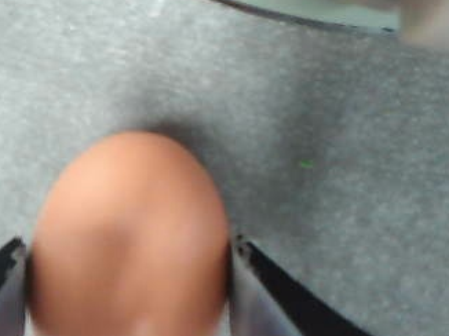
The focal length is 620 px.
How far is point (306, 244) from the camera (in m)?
0.149
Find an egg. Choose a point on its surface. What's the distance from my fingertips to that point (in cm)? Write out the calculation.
Where the fingertips would meet: pixel (135, 254), depth ≈ 13.4 cm
Egg: pixel (130, 252), depth ≈ 11.1 cm
Forward = object depth − fingertip depth = 11.1 − 13.4 = -2.3 cm
Right of the fingertips ≈ -0.1 cm
Down from the fingertips ≈ -0.5 cm
Distance = √(forward² + right² + down²) = √((-2.3)² + (-0.1)² + (-0.5)²) = 2.4 cm
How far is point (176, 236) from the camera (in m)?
0.114
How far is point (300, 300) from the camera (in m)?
0.104
